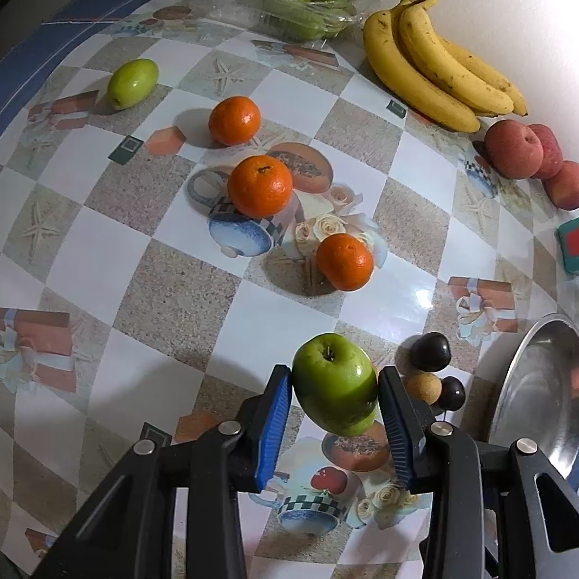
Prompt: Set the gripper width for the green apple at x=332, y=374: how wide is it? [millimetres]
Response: around 33mm

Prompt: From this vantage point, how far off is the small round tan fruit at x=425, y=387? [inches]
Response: around 7.1in

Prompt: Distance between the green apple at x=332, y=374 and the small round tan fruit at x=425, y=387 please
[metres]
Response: around 0.101m

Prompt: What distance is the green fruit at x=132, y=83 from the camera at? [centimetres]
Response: around 13.3cm

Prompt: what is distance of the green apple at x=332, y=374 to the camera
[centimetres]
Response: around 10.6cm

